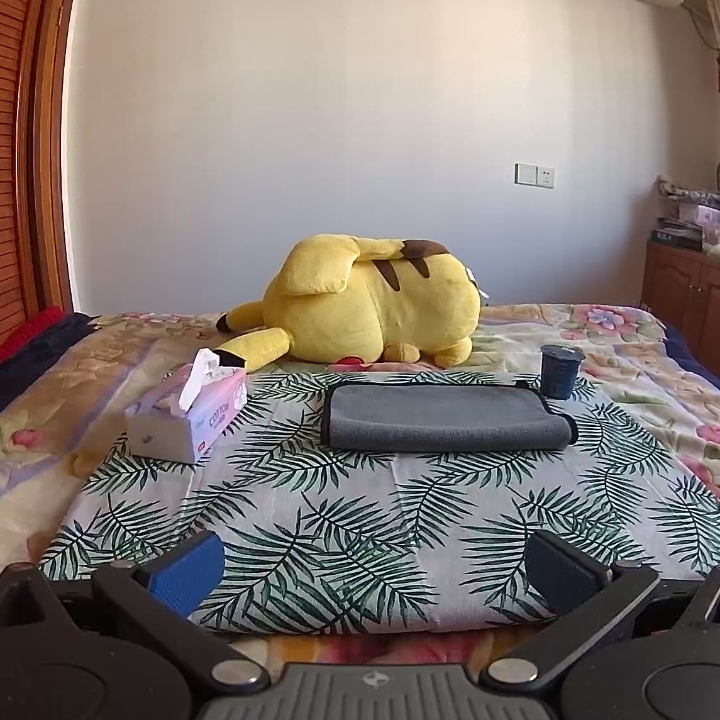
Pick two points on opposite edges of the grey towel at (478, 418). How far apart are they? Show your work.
Real size ≈ 28.9 cm
Edges: (323, 416), (572, 420)
Size in the image = √((572 − 323)² + (420 − 416)²) = 249 px
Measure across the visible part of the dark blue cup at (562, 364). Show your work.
Real size ≈ 7.8 cm
Edges: (561, 399), (563, 345)
Size in the image = √((563 − 561)² + (399 − 345)²) = 54 px
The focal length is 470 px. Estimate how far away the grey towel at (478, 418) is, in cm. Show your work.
Depth = focal length × real size ÷ size in the image = 470 × 28.9 ÷ 249 = 54.6 cm
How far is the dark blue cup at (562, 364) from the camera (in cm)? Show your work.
Depth = focal length × real size ÷ size in the image = 470 × 7.8 ÷ 54 = 67.9 cm
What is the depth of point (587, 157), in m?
1.53
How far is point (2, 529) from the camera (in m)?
0.34
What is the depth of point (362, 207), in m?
1.61
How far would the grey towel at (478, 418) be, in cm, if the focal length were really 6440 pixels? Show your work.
Depth = focal length × real size ÷ size in the image = 6440 × 28.9 ÷ 249 = 747.5 cm
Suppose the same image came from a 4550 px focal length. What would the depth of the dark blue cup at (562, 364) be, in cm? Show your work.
Depth = focal length × real size ÷ size in the image = 4550 × 7.8 ÷ 54 = 657.2 cm
